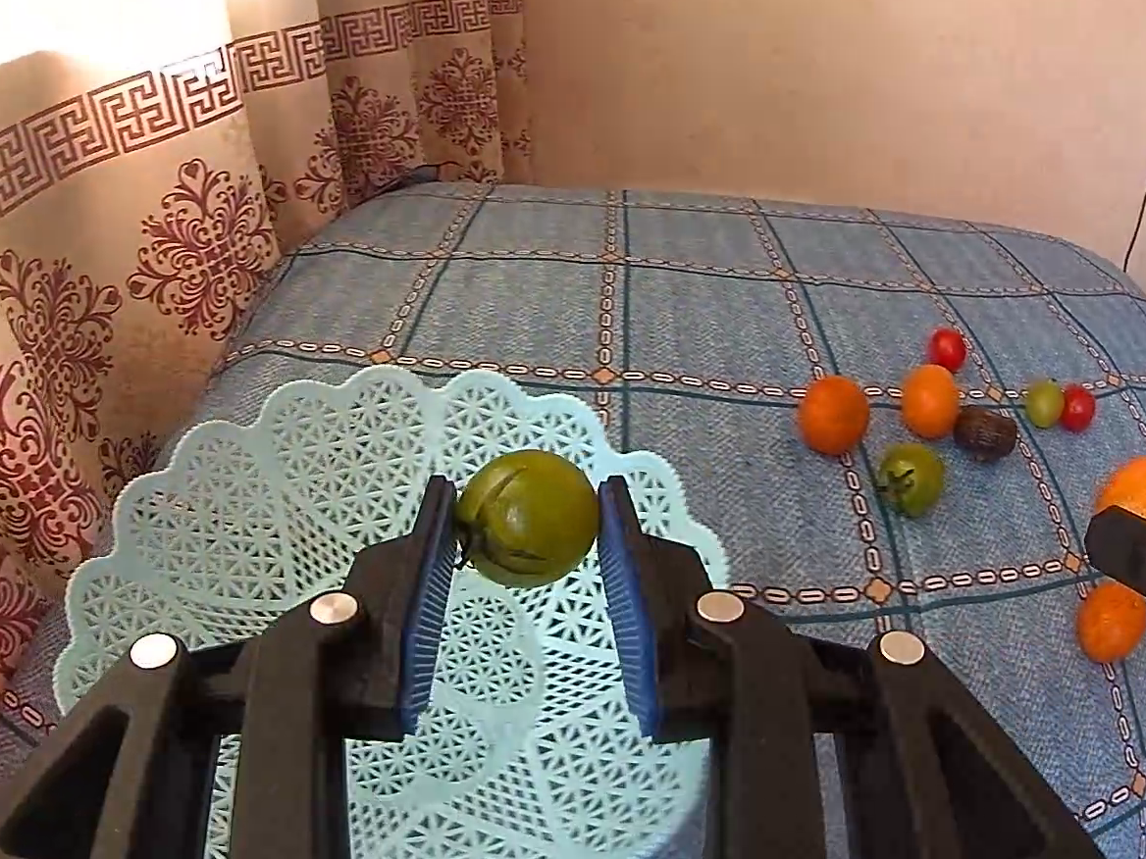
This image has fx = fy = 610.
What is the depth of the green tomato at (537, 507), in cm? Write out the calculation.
Actual span ≈ 2.7 cm
Edges: (477, 568), (577, 468)
Span in the image = √((577 − 477)² + (568 − 468)²) = 141 px
Distance = focal length × actual span / span in the image = 610 × 2.7 / 141 = 11.7 cm
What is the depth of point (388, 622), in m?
0.077
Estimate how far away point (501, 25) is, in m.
0.968
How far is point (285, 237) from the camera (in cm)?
50.7
